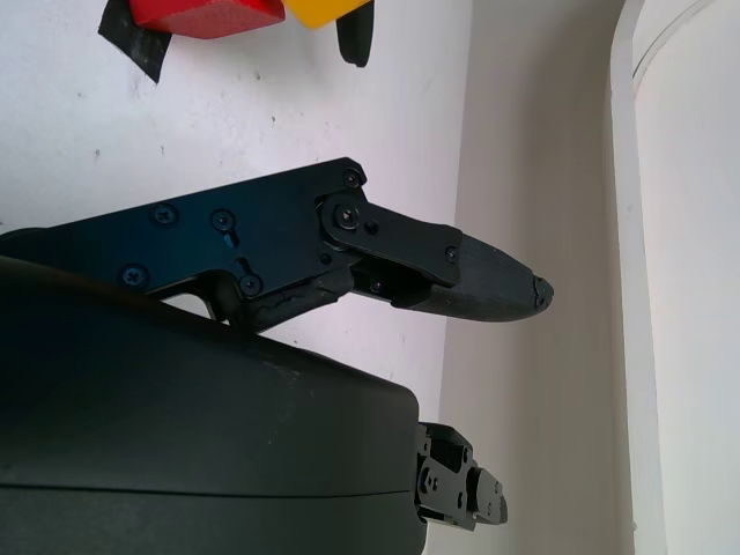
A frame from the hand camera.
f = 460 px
Input: How far is the spot at pixel x=562, y=112 from where the picture was taken?
a) 798 mm b) 1531 mm
Output: a
Input: Camera-wise, the spot at pixel x=401, y=140 or the spot at pixel x=53, y=41, which is closer?
a) the spot at pixel x=53, y=41 b) the spot at pixel x=401, y=140
Output: a
Input: Which object, the spot at pixel x=415, y=254 or the spot at pixel x=80, y=82, has more distance to the camera?
a) the spot at pixel x=415, y=254 b) the spot at pixel x=80, y=82
Output: b
Input: Which has the lower depth value, the spot at pixel x=635, y=220 or the spot at pixel x=83, y=195?
a) the spot at pixel x=635, y=220 b) the spot at pixel x=83, y=195
Output: b
